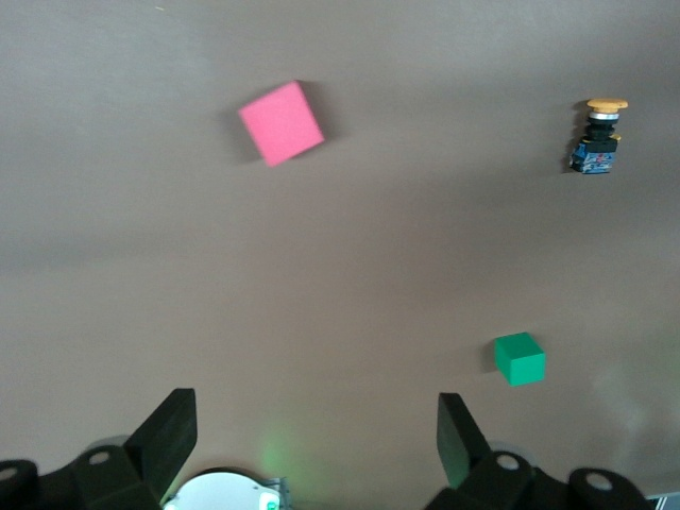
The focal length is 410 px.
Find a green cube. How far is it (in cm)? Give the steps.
Location: (521, 358)
Endpoints: (515, 334), (525, 384)
Size in the image = sqrt((525 - 515)**2 + (384 - 334)**2) = 51 px
Real size ~ 7.0 cm
Depth = focal length * real size / size in the image = 410 * 7.0 / 51 = 56.3 cm
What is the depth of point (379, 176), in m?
0.482
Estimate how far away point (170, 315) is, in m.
0.531
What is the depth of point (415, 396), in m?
0.635
